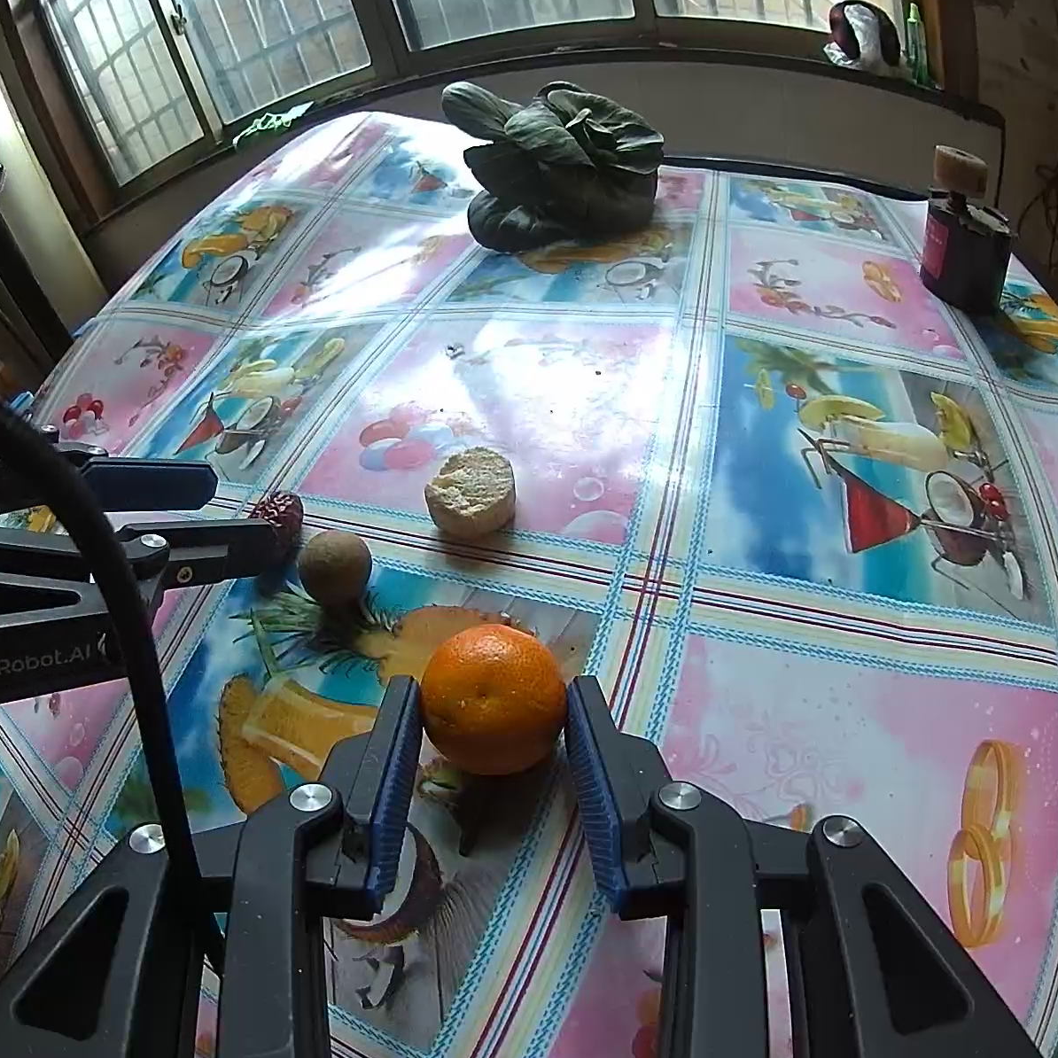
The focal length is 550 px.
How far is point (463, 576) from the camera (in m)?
0.164
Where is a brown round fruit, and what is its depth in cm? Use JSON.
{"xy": [334, 564], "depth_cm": 15.5}
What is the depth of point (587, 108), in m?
0.296
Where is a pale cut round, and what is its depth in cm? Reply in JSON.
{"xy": [471, 488], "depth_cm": 16.6}
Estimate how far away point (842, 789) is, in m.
0.101
